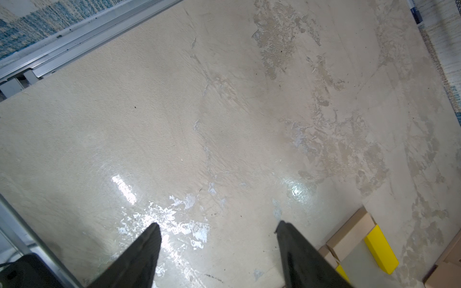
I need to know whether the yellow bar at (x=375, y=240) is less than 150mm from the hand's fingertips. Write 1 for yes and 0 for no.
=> 0
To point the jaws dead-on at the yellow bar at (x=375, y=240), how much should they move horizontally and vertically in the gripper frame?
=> right: 265mm / down: 187mm
